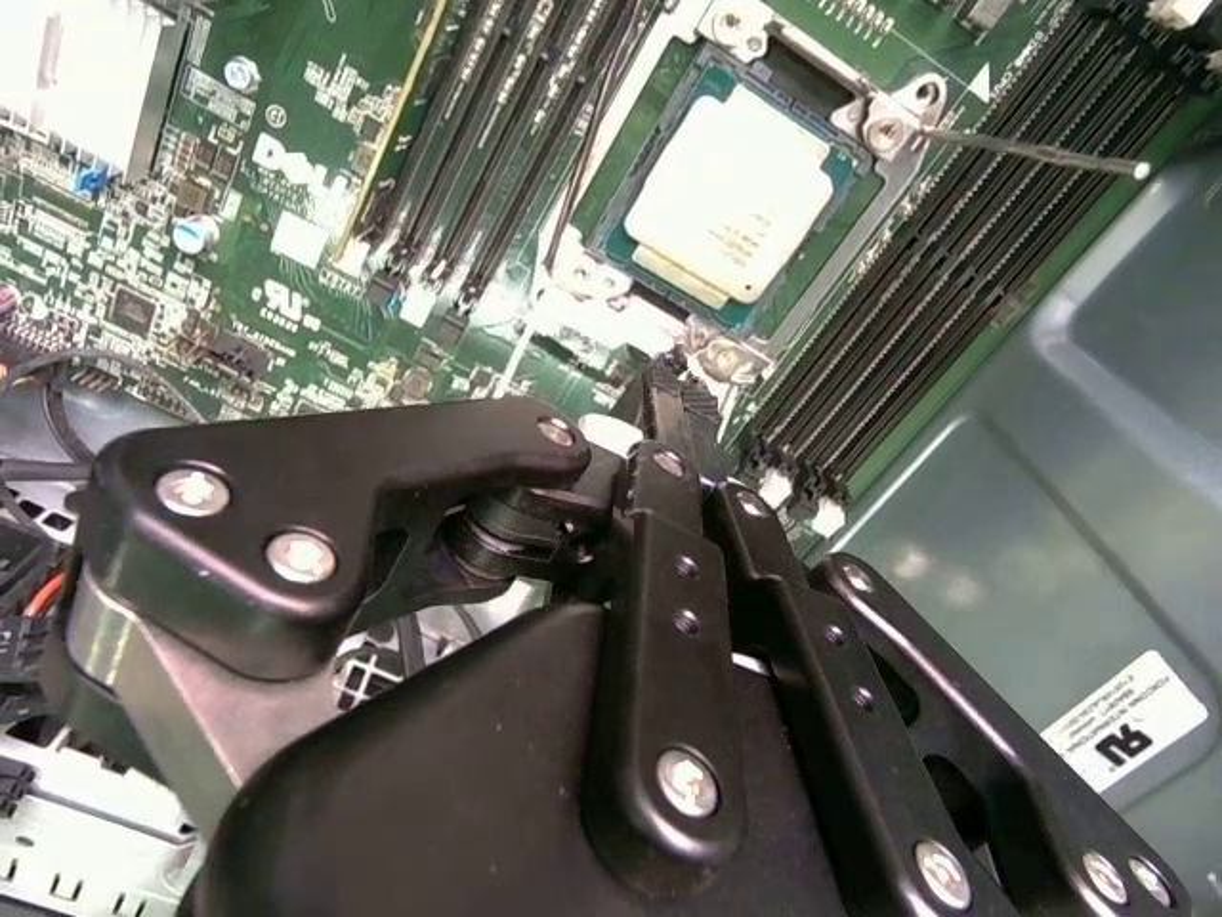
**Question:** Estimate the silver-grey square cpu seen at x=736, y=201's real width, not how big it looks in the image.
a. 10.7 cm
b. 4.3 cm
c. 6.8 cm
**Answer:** b. 4.3 cm

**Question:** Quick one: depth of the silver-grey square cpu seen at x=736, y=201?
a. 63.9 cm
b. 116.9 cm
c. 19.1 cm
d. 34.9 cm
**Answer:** c. 19.1 cm

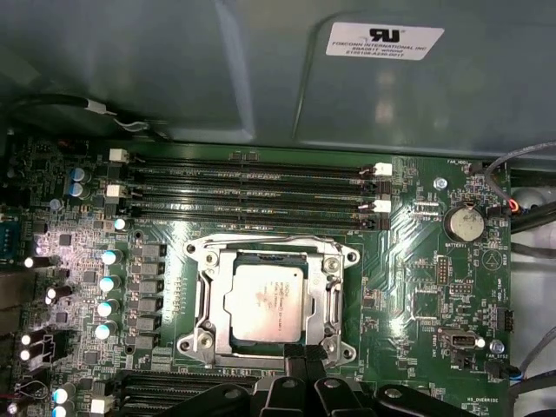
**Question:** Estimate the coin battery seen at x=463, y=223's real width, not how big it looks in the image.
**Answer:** 2.3 cm.

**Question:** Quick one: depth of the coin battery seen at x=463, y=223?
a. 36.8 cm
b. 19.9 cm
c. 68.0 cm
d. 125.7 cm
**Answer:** b. 19.9 cm

